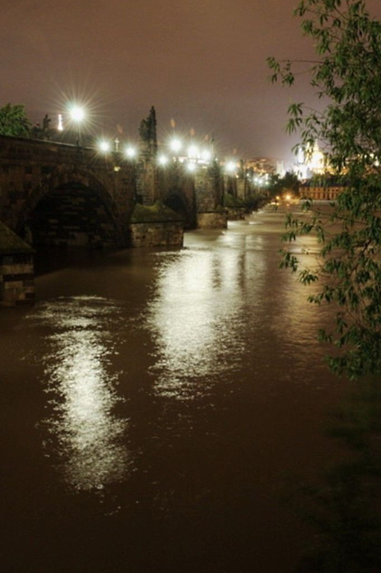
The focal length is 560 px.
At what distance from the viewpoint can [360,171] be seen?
5.81 metres

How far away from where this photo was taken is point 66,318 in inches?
586

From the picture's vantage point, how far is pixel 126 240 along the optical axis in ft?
112

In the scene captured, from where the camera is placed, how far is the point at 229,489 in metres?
6.25

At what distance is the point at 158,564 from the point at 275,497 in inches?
63.8

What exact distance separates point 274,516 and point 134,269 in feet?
62.7

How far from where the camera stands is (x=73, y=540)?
5.33 metres

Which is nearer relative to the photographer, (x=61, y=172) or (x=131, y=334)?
(x=131, y=334)

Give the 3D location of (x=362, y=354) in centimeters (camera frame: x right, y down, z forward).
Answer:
(208, 81, 673)

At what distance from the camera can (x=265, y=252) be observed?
31.8 metres

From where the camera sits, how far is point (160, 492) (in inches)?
244

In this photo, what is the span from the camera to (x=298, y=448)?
7.25 m

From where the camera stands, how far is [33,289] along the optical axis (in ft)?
54.0

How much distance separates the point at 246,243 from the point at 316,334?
2466 cm

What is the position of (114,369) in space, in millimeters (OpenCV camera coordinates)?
(-1441, 1568, 10588)

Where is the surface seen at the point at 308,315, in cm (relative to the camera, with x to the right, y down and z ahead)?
(322, 80, 1524)

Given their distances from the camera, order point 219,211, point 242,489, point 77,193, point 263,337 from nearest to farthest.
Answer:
point 242,489
point 263,337
point 77,193
point 219,211

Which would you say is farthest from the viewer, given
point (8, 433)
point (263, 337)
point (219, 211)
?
point (219, 211)

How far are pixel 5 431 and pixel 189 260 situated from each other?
20.4 m

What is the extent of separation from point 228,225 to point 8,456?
53602mm

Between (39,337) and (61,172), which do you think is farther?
(61,172)

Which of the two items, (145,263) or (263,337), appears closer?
(263,337)

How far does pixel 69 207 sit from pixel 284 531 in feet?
94.6
